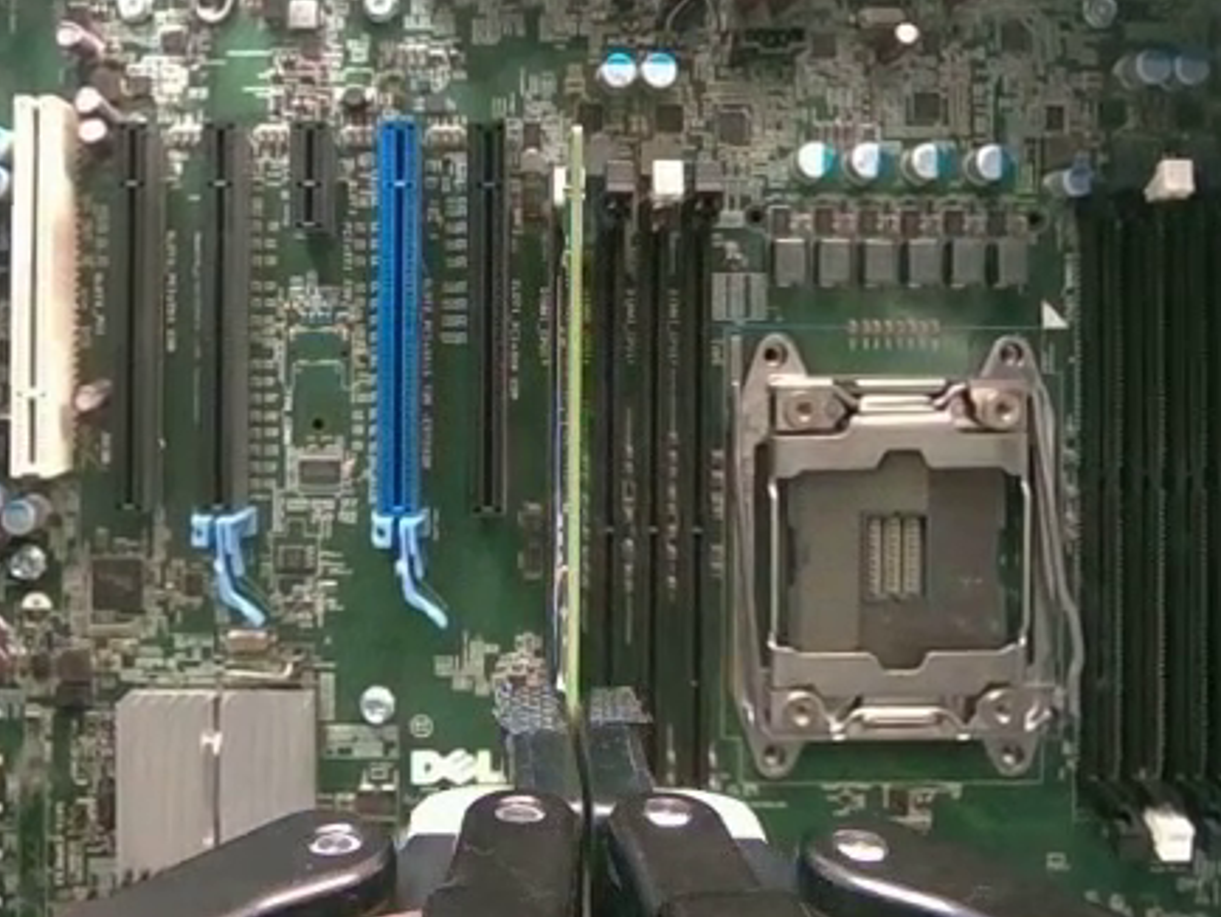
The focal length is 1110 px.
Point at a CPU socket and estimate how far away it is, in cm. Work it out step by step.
Location: (884, 575)
Edge pixels: (893, 378), (893, 741)
Size in the image = 741 − 378 = 363 px
True size ≈ 8.4 cm
Depth = focal length × true size / size in the image = 1110 × 8.4 / 363 = 25.7 cm
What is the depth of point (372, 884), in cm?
8.4
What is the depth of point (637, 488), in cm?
26.0
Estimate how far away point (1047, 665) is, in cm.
25.8
